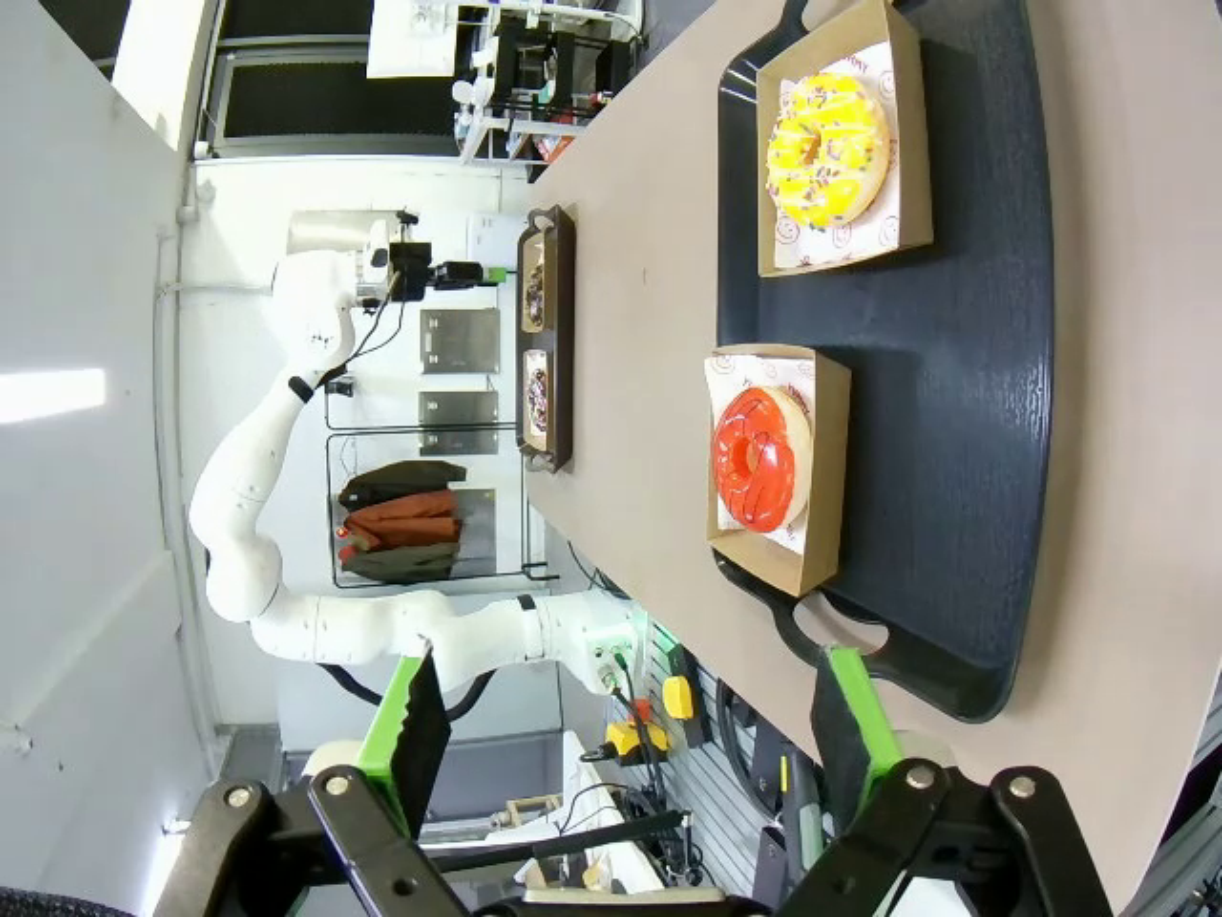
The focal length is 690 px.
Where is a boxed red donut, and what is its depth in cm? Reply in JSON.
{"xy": [778, 396], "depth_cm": 41.6}
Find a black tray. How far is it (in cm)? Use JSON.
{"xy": [940, 325], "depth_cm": 31.9}
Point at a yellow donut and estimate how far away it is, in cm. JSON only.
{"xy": [829, 144], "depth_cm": 34.2}
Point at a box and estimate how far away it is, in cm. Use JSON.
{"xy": [812, 48], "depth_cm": 35.6}
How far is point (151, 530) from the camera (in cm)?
330.2
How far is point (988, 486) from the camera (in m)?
0.30
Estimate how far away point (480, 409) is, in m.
4.37
